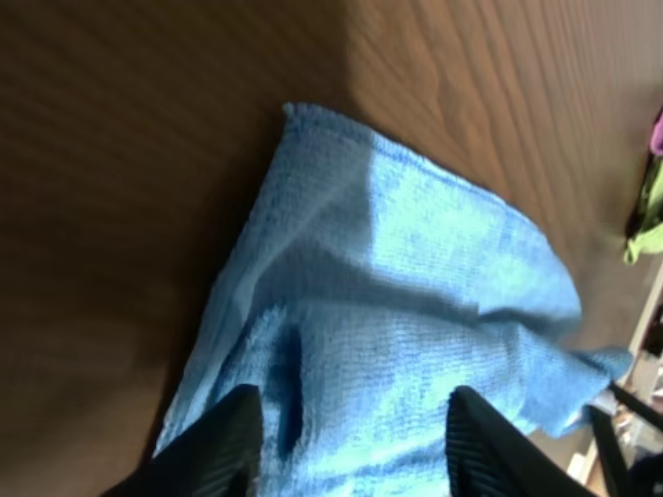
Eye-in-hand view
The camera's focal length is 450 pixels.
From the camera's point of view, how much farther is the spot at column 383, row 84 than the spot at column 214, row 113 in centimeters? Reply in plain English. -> Relative to the camera, the spot at column 383, row 84 is deeper than the spot at column 214, row 113 by 3.4cm.
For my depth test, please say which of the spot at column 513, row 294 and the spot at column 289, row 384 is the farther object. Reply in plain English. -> Between the spot at column 513, row 294 and the spot at column 289, row 384, the more distant from the lens is the spot at column 513, row 294.
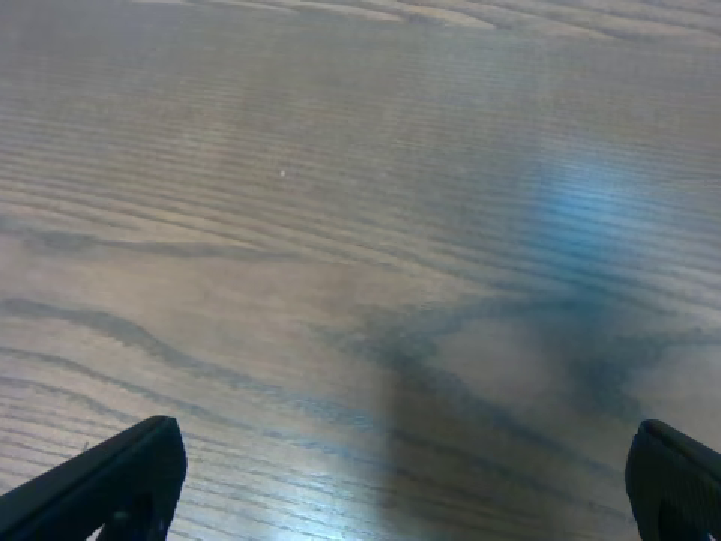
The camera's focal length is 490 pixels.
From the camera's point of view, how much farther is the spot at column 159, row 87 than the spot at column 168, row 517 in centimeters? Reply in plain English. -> Relative to the camera, the spot at column 159, row 87 is deeper than the spot at column 168, row 517 by 23.1cm.
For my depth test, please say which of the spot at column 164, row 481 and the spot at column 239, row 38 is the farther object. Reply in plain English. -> Between the spot at column 164, row 481 and the spot at column 239, row 38, the more distant from the lens is the spot at column 239, row 38.
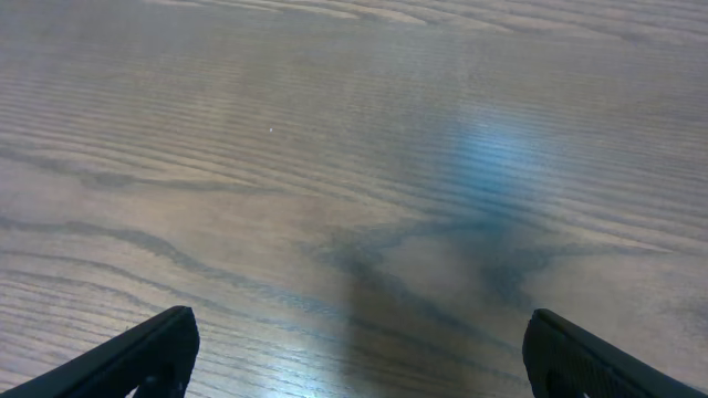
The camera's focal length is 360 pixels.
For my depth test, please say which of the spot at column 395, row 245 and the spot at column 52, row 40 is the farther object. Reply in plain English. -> Between the spot at column 395, row 245 and the spot at column 52, row 40, the more distant from the lens is the spot at column 52, row 40.
